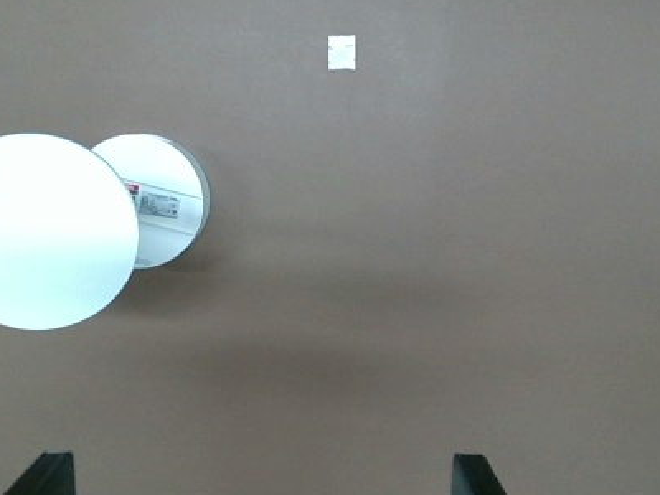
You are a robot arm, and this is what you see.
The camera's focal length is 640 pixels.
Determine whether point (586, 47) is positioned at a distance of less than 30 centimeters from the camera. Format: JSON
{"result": false}
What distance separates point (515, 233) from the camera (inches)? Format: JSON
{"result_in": 23.5}
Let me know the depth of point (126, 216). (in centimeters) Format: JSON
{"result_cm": 37.7}
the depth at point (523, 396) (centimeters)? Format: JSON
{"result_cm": 62.3}
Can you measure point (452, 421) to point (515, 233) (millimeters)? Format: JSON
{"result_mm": 190}
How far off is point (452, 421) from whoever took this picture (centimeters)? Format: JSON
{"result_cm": 62.4}
